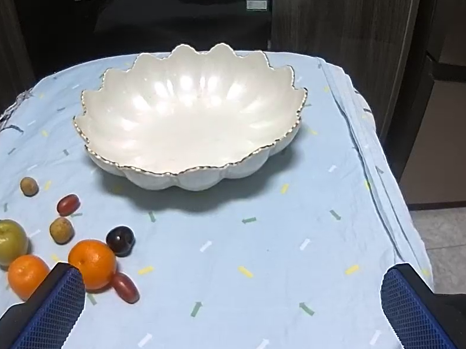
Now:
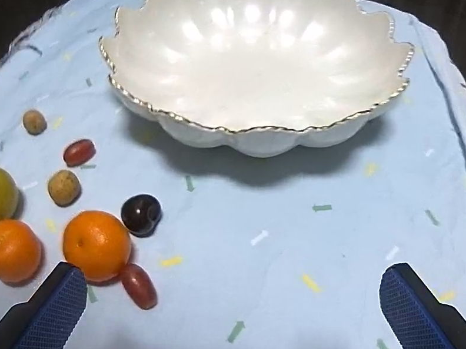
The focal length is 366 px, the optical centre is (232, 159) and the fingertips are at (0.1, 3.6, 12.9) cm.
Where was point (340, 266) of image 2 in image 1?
[267, 258]
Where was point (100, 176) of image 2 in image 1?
[87, 220]
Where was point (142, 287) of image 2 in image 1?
[128, 288]
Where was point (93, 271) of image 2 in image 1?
[92, 281]
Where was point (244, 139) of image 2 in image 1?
[183, 179]
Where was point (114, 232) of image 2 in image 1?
[104, 251]
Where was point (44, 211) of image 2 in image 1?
[49, 249]
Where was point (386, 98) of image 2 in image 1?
[284, 134]
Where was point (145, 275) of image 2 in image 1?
[129, 280]
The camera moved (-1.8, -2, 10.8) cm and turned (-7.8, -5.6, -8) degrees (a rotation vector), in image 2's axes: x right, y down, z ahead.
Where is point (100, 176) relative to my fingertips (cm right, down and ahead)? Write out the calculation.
In image 1: (87, 220)
Lens distortion: too large to triangulate
Depth by eye: about 28.3 cm
Right of the camera: about -10.8 cm
Down from the camera: about 1.4 cm
From the fingertips = (right, down, depth) - fingertips = (-10.8, 1.4, 28.3) - (0.1, 3.6, 12.9) = (-10.9, -2.2, 15.4) cm
If I closed now, would that point be between the fingertips? no
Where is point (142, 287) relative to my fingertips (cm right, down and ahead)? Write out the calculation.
In image 1: (128, 288)
Lens distortion: noticeable, but triangulation still works here
Corrected for the turn = (128, 288) rotated by (7.8, 5.6, 8) degrees = (156, 220)
Shift in y = 220 - 287 = -67 px
Pixels from centre = 220 - 159 = 61 px
Depth = (focal length * move down - pixels from centre * move ahead) / shift = (366 * (-2) - 61 * 10.8) / (-67) = (-732 - 658.8) / (-67) = -1390.8 / (-67) = 20.8 cm
Right of the camera: about -5.5 cm
Down from the camera: about 7.8 cm
From the fingertips = (right, down, depth) - fingertips = (-5.5, 7.8, 20.8) - (0.1, 3.6, 12.9) = (-5.6, 4.2, 7.9) cm
If I closed now, would that point be between the fingertips? no
